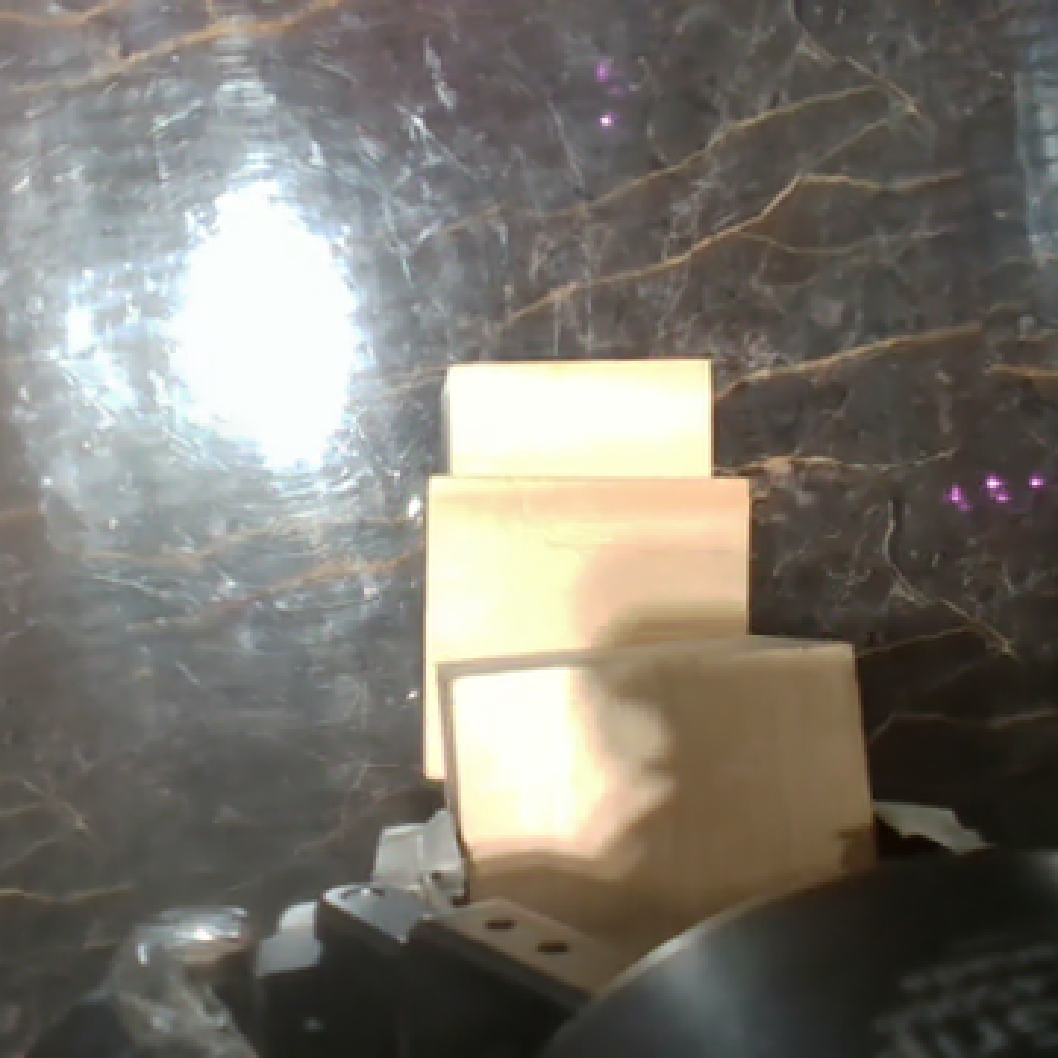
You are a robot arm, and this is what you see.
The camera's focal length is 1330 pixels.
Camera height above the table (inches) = 14.3
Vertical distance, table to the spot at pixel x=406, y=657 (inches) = 0.0
